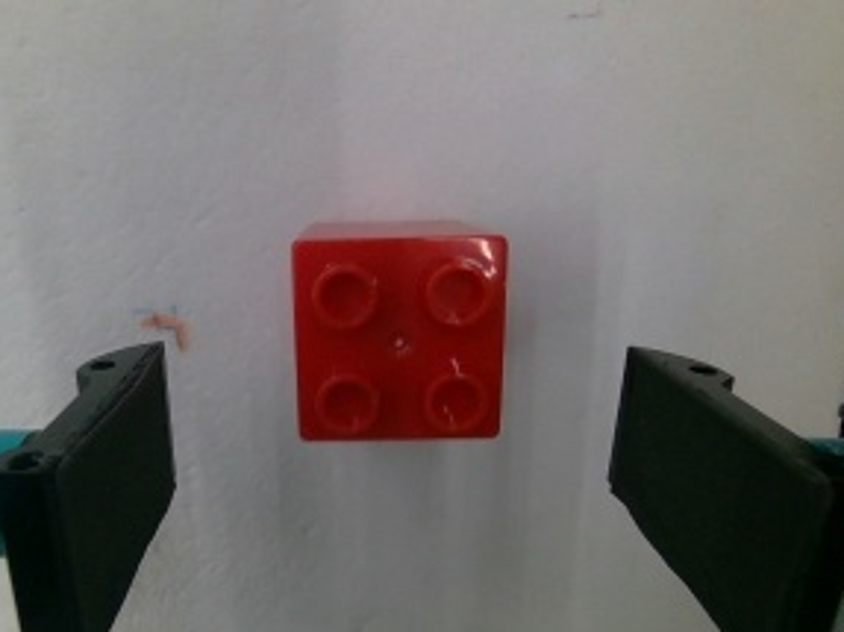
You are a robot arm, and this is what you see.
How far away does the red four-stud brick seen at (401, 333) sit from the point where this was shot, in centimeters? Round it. Somewhere near 9cm.
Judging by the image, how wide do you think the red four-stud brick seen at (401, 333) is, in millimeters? Something like 31mm.
